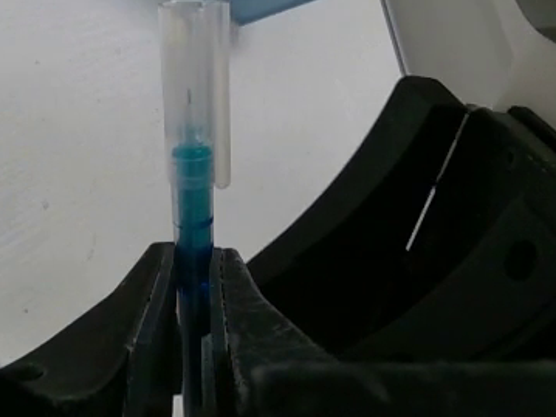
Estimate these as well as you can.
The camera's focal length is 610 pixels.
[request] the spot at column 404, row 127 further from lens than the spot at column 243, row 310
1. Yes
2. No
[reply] 1
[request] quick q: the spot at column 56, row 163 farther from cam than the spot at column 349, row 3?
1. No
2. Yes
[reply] 1
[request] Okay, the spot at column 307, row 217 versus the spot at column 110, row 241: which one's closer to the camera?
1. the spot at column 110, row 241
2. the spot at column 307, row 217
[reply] 2
